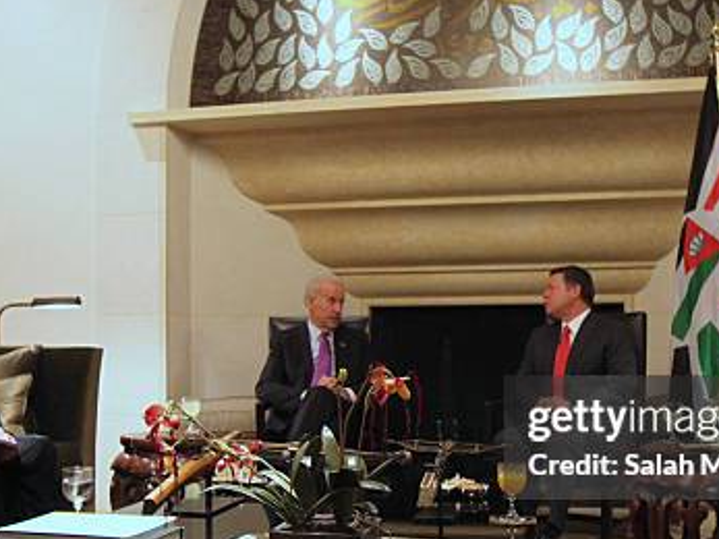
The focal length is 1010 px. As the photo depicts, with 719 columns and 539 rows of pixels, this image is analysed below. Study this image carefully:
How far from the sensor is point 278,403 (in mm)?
4018

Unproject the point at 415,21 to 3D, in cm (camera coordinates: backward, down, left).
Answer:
(-467, -114, -26)

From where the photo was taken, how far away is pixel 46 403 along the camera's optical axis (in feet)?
12.5

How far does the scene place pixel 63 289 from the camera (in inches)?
187

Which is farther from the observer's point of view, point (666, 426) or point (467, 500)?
point (666, 426)

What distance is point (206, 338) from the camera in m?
4.81

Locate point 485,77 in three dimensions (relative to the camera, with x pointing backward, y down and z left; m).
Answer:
(-4.57, -0.87, -0.57)

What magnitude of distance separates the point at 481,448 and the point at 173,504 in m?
0.99

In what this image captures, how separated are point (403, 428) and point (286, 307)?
0.99 meters

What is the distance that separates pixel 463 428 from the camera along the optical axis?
468cm

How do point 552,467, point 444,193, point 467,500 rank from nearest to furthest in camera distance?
point 467,500 → point 552,467 → point 444,193

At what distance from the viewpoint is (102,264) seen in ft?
15.4

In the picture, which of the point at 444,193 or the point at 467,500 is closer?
the point at 467,500

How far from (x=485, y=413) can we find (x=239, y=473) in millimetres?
2635

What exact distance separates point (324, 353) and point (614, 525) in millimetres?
1425

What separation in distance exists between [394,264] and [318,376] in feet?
2.96

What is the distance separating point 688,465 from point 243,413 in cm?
220

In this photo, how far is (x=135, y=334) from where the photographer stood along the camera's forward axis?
462 centimetres

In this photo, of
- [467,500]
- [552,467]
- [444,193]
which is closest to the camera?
[467,500]

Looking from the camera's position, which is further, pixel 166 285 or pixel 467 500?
pixel 166 285

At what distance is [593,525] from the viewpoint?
4201 mm

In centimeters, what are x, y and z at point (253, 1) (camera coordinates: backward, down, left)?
(-486, -128, 50)

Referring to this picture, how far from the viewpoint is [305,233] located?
4856 millimetres
